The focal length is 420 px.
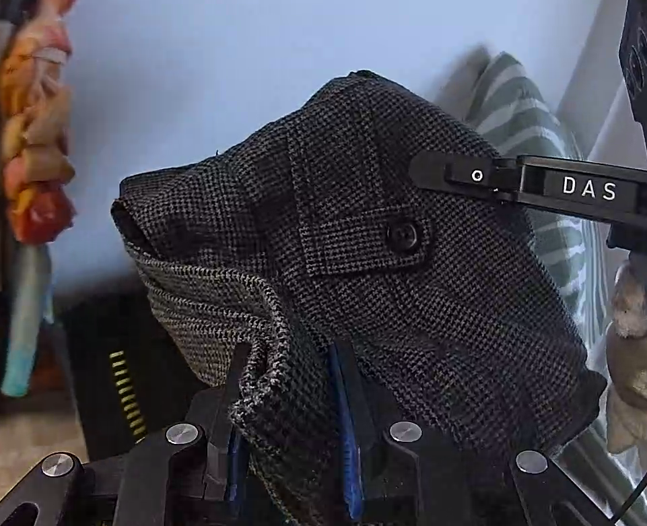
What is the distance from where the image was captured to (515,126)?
0.491 m

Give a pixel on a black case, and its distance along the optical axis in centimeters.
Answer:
(120, 372), 23.9 centimeters

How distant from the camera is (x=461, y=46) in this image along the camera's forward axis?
0.466 m

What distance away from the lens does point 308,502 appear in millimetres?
99

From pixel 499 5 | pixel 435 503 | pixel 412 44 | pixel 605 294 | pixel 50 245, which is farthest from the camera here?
pixel 605 294

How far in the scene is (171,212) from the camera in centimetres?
17.2

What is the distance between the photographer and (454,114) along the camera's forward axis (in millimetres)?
546

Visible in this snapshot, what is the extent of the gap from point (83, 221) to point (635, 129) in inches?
44.23

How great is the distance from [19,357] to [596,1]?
1.190m

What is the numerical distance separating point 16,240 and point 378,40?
36.3 centimetres

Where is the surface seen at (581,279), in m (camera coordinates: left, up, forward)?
(-0.391, -0.028, 0.540)

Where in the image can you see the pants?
(369, 258)

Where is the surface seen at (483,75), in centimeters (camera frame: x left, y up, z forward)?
(-23.4, 26.4, 51.8)

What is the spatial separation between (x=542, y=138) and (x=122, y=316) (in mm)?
536

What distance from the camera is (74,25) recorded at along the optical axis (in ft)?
0.628

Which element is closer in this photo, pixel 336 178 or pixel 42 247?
pixel 336 178

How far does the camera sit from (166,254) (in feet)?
0.558

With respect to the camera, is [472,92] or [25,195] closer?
[25,195]

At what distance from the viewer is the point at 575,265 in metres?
0.506
